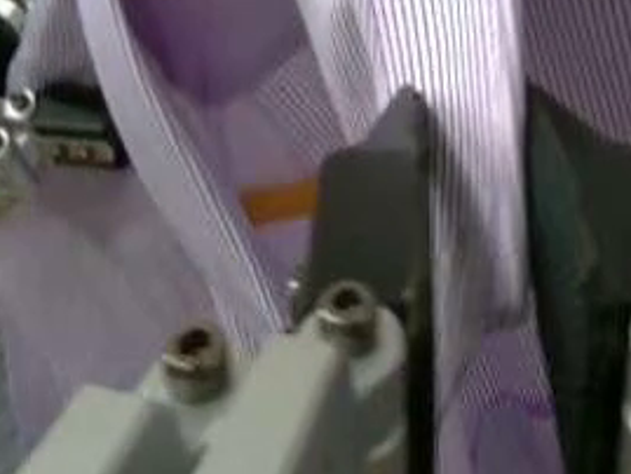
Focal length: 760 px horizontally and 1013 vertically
Q1. Could you estimate how far the placket @ (453, 5) is from the camera? (in cm) Digits only.
A1. 13.1

Q2. Give me the depth of the point at (435, 62). (in cm) Digits only.
A2. 13.3

Q3. i need the depth for the point at (512, 132)
(in cm) Digits only.
A3. 12.3

Q4. Let me know whether the point at (500, 90) is farther from the camera than 30 cm. Answer yes or no.
A4. no

